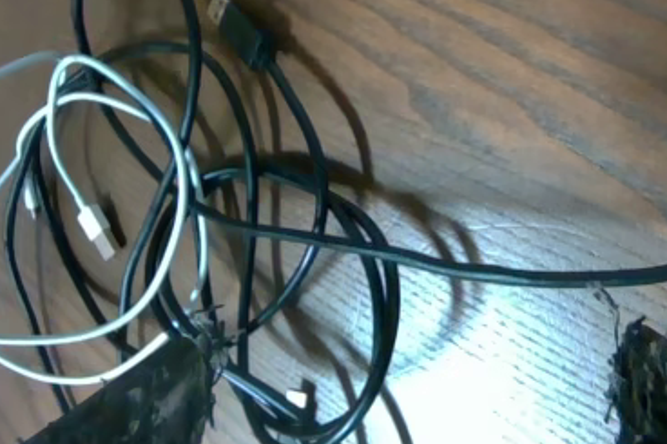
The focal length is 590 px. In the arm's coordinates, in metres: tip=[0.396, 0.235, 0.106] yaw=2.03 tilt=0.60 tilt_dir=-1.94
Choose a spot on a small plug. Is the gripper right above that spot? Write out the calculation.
Small plug: at (93, 220)
Going straight down, the gripper lands at: (534, 285)
Error right in the image ≈ -0.211 m
Error up in the image ≈ 0.014 m
Image right, in the arm's axes = (cos(yaw), sin(yaw)) = (cos(2.03), sin(2.03)) = (-0.443, 0.896)
Image up, in the arm's axes = (-sin(yaw), cos(yaw)) = (-0.896, -0.443)
Move = error right × image right + error up × image up = -0.211 × (-0.443, 0.896) + 0.014 × (-0.896, -0.443) = (0.081, -0.195) m
New position = tip + move = (0.396, 0.235) + (0.081, -0.195) = (0.477, 0.040) m
Distance to move = √(0.081² + (-0.195)²) = 0.211 m
Lined up (within 0.02 m)? 0.211 ≥ 0.02, so no
